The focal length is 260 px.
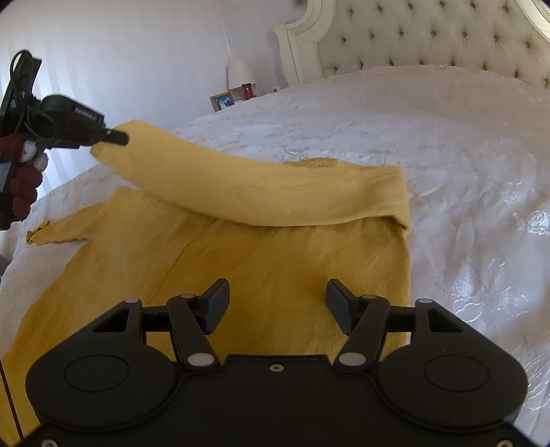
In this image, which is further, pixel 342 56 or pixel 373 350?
pixel 342 56

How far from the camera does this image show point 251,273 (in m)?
0.193

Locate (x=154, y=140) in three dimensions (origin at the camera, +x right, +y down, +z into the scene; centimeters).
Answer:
(-14.1, -9.8, 24.9)

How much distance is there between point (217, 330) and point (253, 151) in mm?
361

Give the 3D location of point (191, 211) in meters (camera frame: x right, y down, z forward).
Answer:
(-0.105, -0.019, 0.290)

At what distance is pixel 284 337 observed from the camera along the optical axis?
0.467 ft

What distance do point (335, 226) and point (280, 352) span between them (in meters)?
0.122

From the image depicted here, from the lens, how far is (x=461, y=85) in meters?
0.542

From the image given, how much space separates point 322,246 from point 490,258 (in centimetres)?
14.1

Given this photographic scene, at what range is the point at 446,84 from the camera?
22.71 inches

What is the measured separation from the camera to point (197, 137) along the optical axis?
673 mm

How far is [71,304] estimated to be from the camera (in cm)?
20.0

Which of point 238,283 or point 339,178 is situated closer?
point 238,283

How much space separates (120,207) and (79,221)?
124 millimetres

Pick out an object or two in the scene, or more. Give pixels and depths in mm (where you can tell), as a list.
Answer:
- yellow knit sweater (261,261): 201 mm
- sleeve (241,186)
- white bedspread (464,155): 291 mm

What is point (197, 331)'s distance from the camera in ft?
0.232

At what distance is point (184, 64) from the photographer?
127.8 centimetres

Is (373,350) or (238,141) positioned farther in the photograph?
(238,141)
